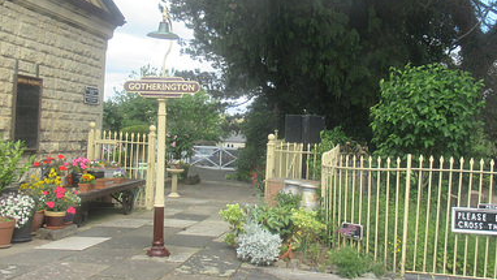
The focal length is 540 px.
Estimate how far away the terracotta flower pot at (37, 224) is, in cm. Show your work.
Endpoints: (37, 210), (33, 235)
Actual span ≈ 34.6 cm
Apparent span = √((37 - 33)² + (235 - 210)²) = 25 px
Depth = focal length × actual span / apparent span = 540 × 34.6 / 25 = 747.4 cm
